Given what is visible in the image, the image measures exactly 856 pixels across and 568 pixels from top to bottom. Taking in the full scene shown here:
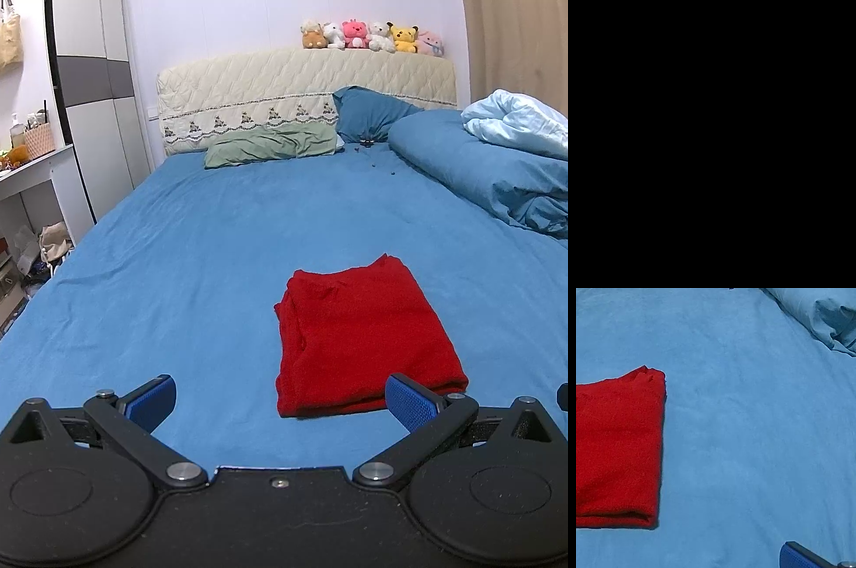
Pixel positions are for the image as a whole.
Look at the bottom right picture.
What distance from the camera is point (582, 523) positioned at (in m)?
0.325

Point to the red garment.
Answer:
[579,451]

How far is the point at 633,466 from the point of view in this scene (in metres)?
0.386

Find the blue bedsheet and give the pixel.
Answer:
(756, 415)

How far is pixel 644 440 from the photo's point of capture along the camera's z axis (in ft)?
1.396

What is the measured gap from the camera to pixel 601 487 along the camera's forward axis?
0.353 meters
